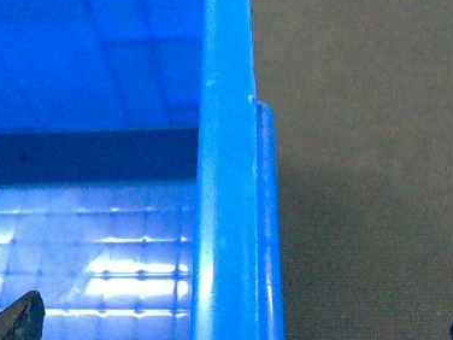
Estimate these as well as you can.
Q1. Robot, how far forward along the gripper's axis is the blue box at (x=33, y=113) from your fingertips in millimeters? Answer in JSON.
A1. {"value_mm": 236}

